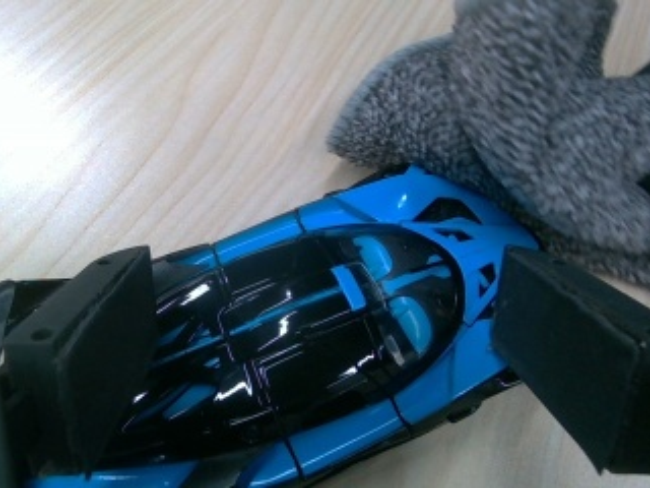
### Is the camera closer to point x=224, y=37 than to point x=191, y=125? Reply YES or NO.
NO

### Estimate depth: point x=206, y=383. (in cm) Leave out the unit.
8.3

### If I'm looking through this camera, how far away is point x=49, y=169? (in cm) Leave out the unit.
15.5

